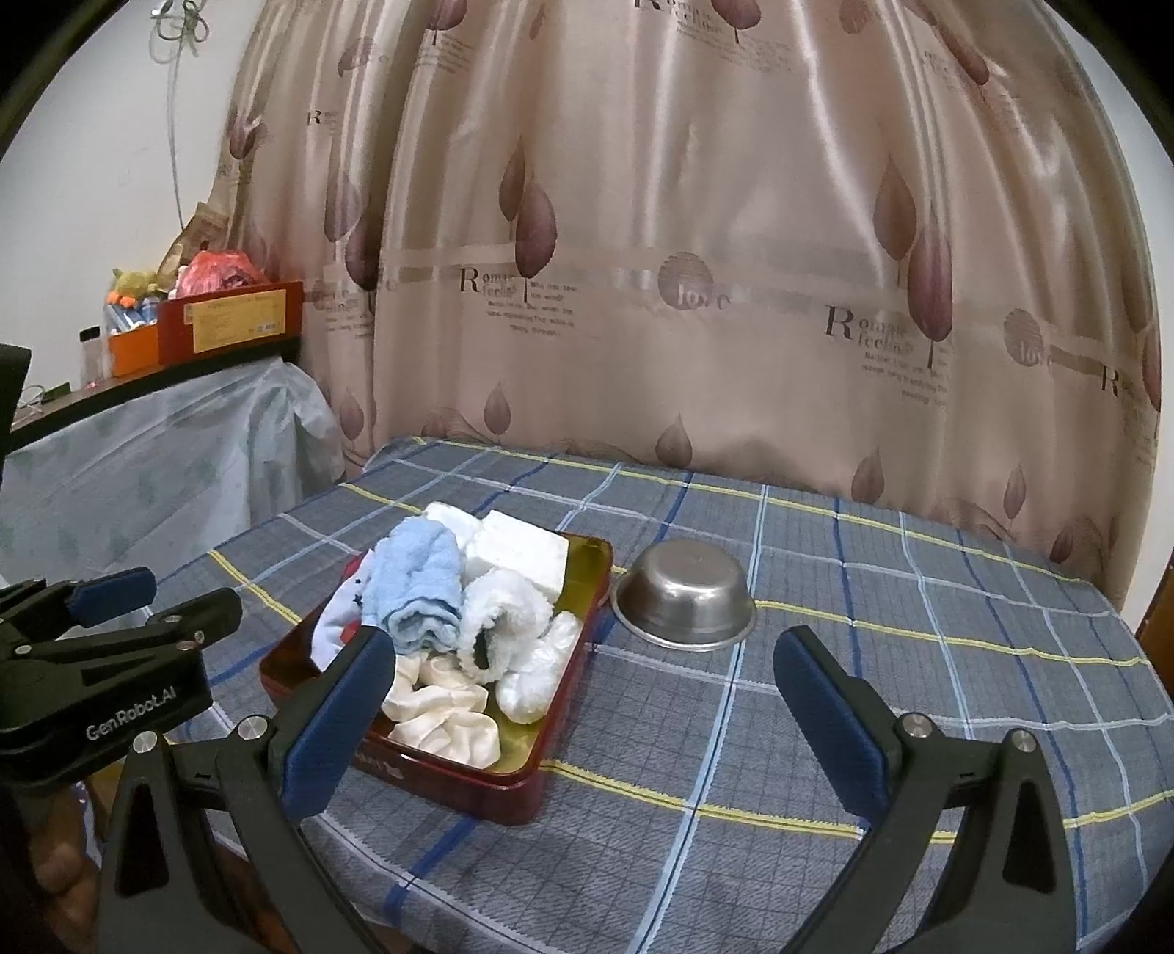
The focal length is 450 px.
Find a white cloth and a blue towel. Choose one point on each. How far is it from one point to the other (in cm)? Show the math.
White cloth: at (523, 693), depth ~ 24.5 cm
Blue towel: at (413, 588), depth ~ 24.6 cm
Offset across the image ~ 8.9 cm
Depth offset = 24.6 - 24.5 = 0.1 cm
Total distance = sqrt(offset across the image**2 + depth offset**2) = sqrt(8.9**2 + 0.1**2) = 8.9 cm
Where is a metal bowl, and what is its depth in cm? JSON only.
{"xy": [682, 594], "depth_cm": 33.5}
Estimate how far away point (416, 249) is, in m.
0.604
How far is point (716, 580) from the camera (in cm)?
34.3
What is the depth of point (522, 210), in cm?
53.9
